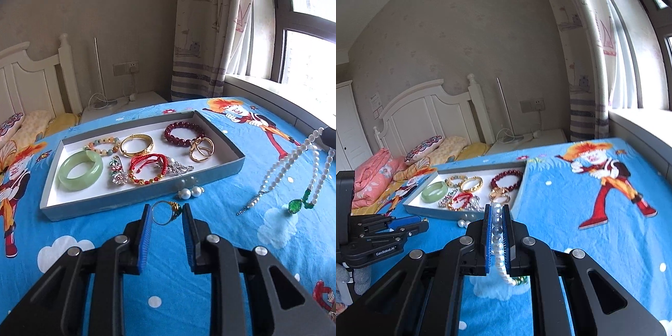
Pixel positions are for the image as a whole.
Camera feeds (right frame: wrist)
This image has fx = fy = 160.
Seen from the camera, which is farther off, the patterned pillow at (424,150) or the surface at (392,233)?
The patterned pillow at (424,150).
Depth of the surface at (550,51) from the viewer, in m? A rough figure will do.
0.86 metres.
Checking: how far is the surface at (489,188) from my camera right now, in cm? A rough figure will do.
37 centimetres.
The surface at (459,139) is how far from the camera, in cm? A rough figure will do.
125 centimetres.
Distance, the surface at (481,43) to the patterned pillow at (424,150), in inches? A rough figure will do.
36 inches.
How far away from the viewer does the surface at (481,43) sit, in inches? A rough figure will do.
36 inches.
